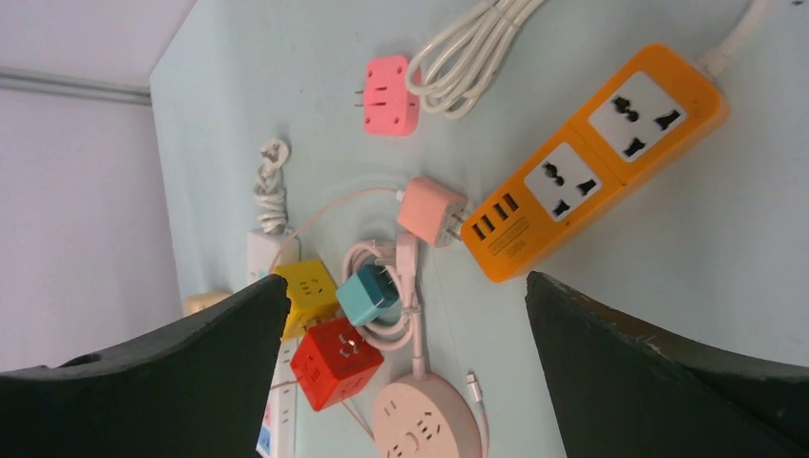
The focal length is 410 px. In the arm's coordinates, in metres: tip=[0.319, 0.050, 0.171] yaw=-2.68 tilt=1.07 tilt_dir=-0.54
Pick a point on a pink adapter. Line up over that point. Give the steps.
Pink adapter: pixel (388, 100)
Going straight down, the gripper lands at: (579, 247)
Offset right in the picture ≈ -0.152 m
Offset up in the picture ≈ 0.115 m
Picture right, in the arm's axes = (cos(yaw), sin(yaw)) = (cos(-2.68), sin(-2.68)) = (-0.895, -0.445)
Picture up, in the arm's axes = (-sin(yaw), cos(yaw)) = (0.445, -0.895)
Move = offset right * picture right + offset up * picture up = -0.152 * (-0.895, -0.445) + 0.115 * (0.445, -0.895) = (0.187, -0.035) m
New position = tip + move = (0.319, 0.050) + (0.187, -0.035) = (0.506, 0.015) m
Distance to move = sqrt(0.187^2 + (-0.035)^2) = 0.190 m
Lined up already (within 0.02 m)? 0.190 >= 0.02, so no
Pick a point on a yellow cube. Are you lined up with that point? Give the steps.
Yellow cube: pixel (310, 288)
Going straight down, the gripper lands at: (579, 247)
Offset right in the picture ≈ -0.259 m
Offset up in the picture ≈ -0.059 m
Picture right, in the arm's axes = (cos(yaw), sin(yaw)) = (cos(-2.68), sin(-2.68)) = (-0.895, -0.445)
Picture up, in the arm's axes = (-sin(yaw), cos(yaw)) = (0.445, -0.895)
Move = offset right * picture right + offset up * picture up = -0.259 * (-0.895, -0.445) + (-0.059) * (0.445, -0.895) = (0.206, 0.168) m
New position = tip + move = (0.319, 0.050) + (0.206, 0.168) = (0.525, 0.218) m
Distance to move = sqrt(0.206^2 + 0.168^2) = 0.266 m
Lined up (within 0.02 m)? 0.266 >= 0.02, so no
